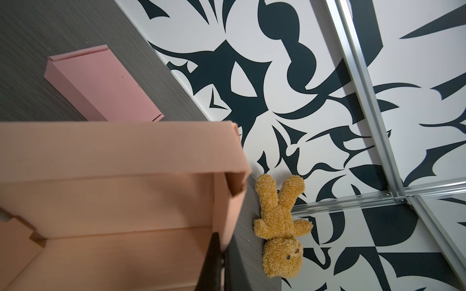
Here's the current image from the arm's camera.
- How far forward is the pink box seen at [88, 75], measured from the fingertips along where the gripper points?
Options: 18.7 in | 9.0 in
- 9.0 in
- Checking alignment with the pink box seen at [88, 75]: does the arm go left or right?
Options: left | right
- left
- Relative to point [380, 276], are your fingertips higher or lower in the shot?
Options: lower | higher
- higher
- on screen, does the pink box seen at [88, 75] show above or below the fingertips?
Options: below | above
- above
